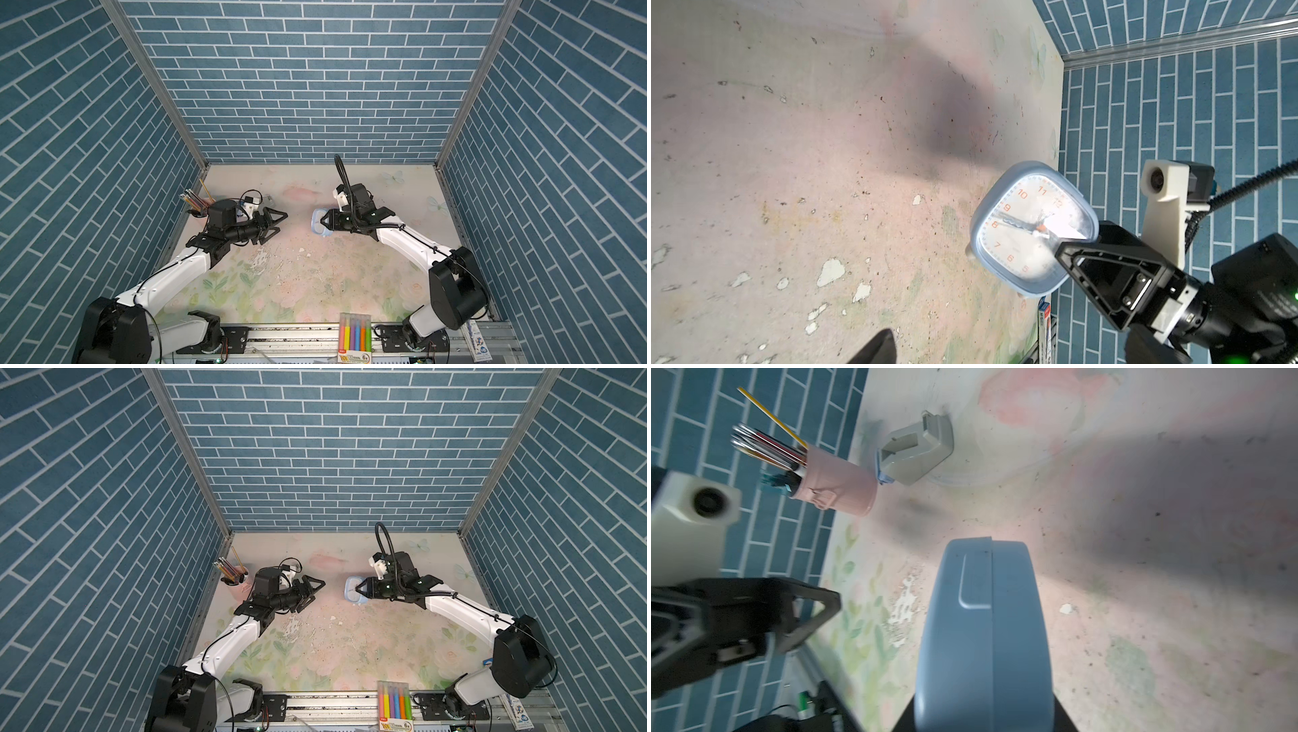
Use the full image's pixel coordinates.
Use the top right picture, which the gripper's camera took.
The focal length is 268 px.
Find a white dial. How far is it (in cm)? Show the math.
Location: (1011, 236)
Endpoints: (998, 263), (1067, 194)
Size in pixels = sqrt((1067 - 998)**2 + (263 - 194)**2) = 98 px
Real size ~ 7.7 cm
Distance = focal length * real size / size in pixels = 268 * 7.7 / 98 = 21.1 cm
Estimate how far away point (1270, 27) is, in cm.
59.9
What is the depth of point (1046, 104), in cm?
65.4
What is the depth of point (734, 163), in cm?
15.7
